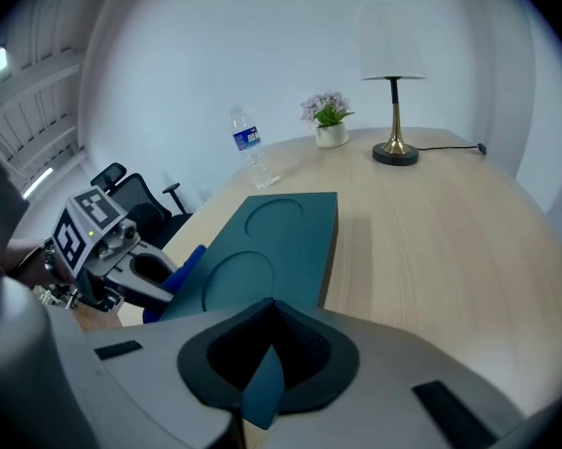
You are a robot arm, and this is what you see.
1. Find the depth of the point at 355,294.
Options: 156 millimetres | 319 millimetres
156 millimetres
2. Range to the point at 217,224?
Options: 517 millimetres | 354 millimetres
354 millimetres
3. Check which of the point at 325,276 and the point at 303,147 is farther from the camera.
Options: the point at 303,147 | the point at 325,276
the point at 303,147
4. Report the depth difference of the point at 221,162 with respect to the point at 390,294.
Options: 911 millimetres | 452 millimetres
911 millimetres
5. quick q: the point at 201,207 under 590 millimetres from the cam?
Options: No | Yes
Yes
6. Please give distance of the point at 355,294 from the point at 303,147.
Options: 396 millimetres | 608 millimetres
608 millimetres
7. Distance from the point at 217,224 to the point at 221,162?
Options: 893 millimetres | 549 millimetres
893 millimetres
